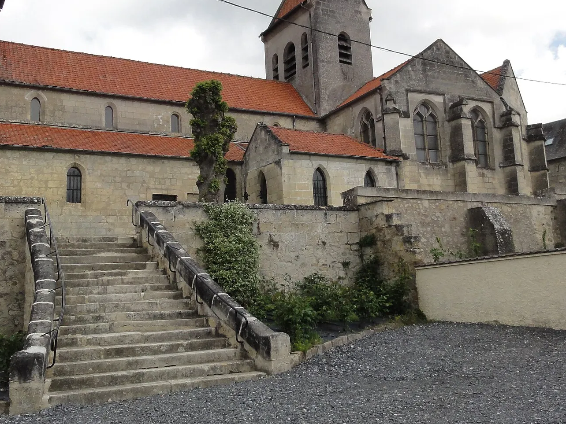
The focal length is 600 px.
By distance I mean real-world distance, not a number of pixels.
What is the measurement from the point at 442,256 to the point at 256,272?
5414mm

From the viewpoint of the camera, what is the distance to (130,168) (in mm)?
20718

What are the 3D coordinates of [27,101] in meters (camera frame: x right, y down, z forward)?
(-9.41, -4.10, 22.04)

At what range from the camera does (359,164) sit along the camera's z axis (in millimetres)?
21711

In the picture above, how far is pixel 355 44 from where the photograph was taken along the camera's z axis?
30.0m

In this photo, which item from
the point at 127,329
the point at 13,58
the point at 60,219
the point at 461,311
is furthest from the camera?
the point at 13,58

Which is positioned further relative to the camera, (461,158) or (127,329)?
(461,158)

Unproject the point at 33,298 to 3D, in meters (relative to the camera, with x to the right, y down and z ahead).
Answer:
(-3.98, 1.37, 9.77)

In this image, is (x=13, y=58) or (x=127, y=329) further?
(x=13, y=58)

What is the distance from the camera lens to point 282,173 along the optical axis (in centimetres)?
1990

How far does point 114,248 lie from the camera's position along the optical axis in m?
12.9

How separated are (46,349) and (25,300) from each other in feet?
12.8

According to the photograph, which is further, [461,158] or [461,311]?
[461,158]

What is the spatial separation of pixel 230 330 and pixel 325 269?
18.1ft

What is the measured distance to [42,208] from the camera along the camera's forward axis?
46.8 ft

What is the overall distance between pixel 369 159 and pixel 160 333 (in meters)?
13.9

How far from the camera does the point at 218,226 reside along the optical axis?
13.5m

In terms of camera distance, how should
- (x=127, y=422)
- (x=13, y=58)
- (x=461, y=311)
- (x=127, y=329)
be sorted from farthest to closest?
(x=13, y=58) > (x=461, y=311) > (x=127, y=329) > (x=127, y=422)

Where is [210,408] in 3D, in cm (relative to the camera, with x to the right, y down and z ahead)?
(-84, 228, 718)

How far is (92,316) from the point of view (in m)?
9.85

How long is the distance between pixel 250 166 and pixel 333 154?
329 cm

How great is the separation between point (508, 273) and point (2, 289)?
9657mm

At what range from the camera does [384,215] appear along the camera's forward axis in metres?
14.8
